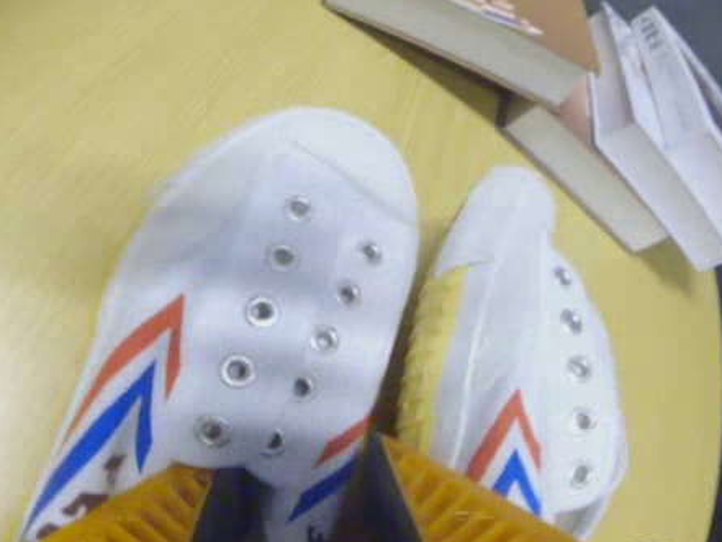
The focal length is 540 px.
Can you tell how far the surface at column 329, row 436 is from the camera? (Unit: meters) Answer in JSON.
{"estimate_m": 0.137}
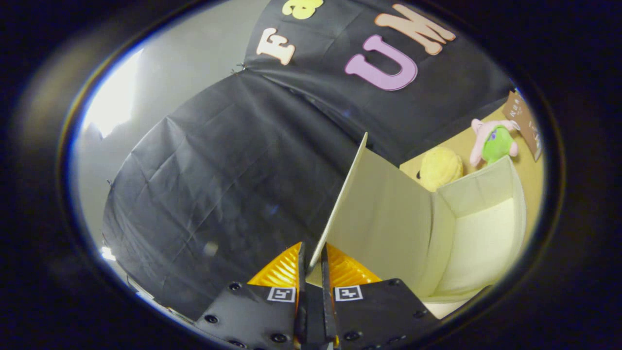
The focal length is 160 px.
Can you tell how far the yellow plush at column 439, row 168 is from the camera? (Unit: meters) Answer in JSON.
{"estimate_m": 0.381}
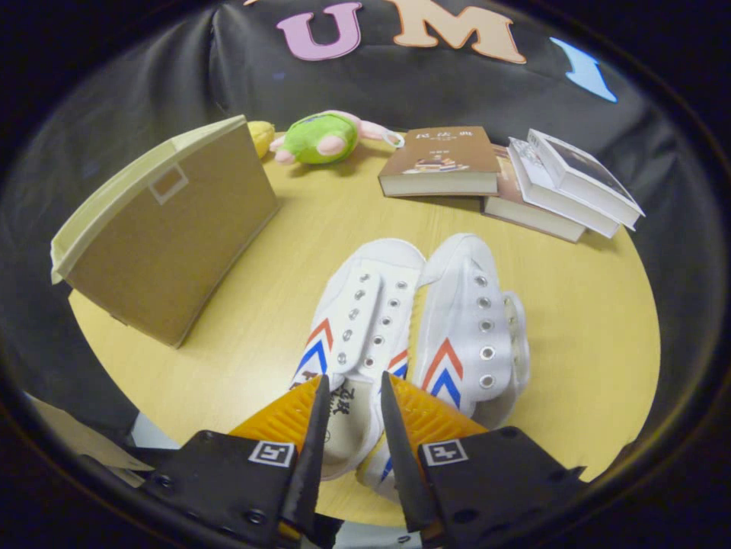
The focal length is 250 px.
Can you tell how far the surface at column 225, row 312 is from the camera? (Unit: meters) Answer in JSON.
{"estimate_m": 0.251}
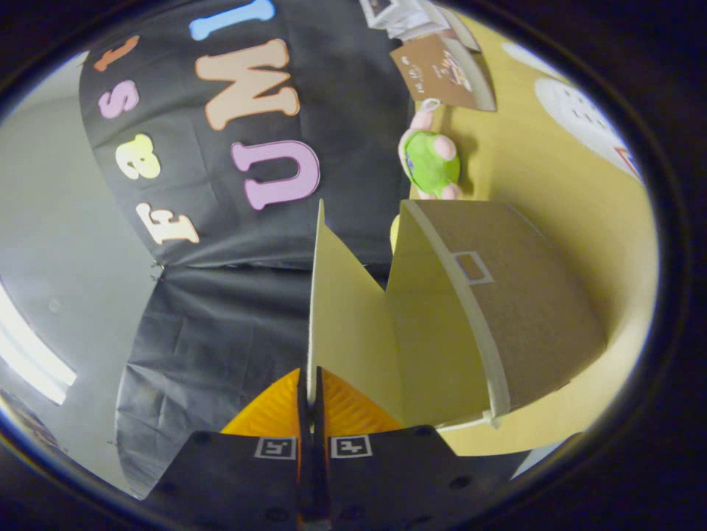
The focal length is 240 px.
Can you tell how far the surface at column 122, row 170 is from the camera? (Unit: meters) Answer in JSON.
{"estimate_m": 0.614}
